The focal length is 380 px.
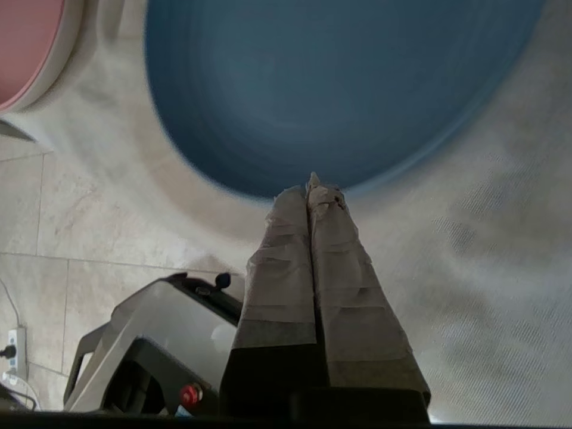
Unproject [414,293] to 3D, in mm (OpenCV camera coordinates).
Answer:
(57, 35, 170)

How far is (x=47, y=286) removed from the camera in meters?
1.263

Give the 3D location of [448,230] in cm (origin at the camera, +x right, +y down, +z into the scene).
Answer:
(6.7, 0.7, 15.9)

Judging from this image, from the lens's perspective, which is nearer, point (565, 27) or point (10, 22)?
point (565, 27)

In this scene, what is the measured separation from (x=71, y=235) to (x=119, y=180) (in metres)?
1.078

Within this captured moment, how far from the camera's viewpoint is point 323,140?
185 mm

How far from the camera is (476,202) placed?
0.496 ft

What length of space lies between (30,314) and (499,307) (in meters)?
1.556

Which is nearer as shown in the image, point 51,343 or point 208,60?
point 208,60

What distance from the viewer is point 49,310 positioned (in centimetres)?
124.5

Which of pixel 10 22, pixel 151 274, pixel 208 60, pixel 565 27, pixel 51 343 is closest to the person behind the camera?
pixel 565 27

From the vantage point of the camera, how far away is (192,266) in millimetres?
918

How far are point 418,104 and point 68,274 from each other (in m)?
1.305

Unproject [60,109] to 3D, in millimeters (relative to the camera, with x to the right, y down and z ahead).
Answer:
(-192, -89, 317)

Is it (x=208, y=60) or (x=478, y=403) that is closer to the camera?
(x=478, y=403)

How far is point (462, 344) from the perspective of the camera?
6.29 inches

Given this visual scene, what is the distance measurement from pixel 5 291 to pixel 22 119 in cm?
139.7

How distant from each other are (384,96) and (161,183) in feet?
0.488

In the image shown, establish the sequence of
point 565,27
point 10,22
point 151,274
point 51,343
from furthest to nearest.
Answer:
point 51,343 → point 151,274 → point 10,22 → point 565,27

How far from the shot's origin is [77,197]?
1198 millimetres

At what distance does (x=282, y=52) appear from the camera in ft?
0.666

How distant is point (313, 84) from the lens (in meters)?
0.192

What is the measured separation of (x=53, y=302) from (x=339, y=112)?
1.362 m
